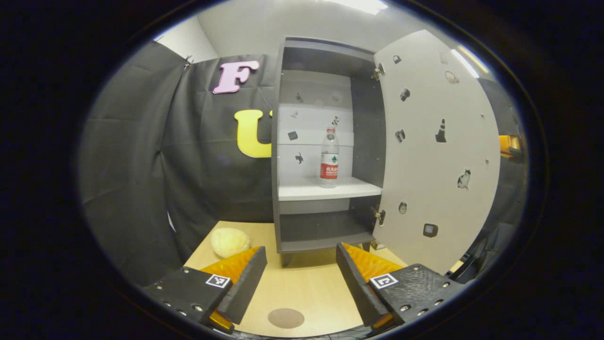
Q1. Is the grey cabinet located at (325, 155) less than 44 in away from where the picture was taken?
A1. yes

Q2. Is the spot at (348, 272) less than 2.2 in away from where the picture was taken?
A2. no

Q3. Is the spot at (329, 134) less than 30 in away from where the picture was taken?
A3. yes

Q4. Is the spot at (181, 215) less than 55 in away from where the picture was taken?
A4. yes

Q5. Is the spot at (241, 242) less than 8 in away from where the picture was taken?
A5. no

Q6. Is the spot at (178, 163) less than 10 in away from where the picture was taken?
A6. no

